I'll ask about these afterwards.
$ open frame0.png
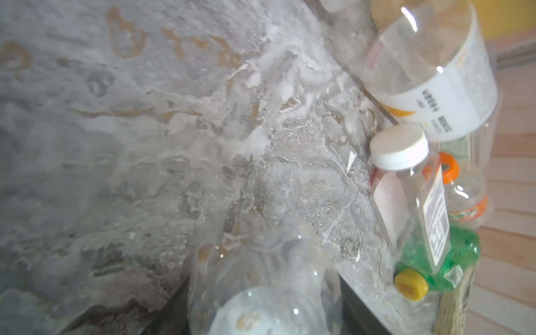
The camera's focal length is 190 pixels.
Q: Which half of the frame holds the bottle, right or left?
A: right
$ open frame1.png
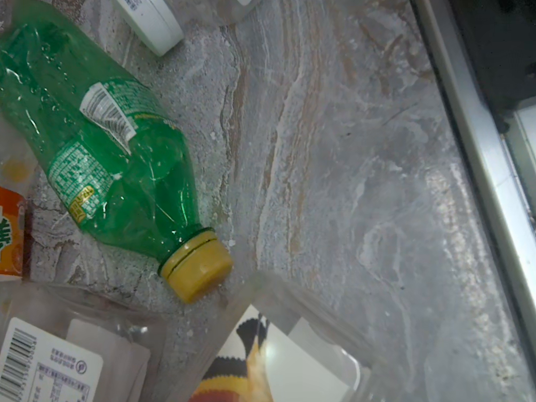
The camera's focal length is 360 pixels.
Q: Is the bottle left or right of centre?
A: left
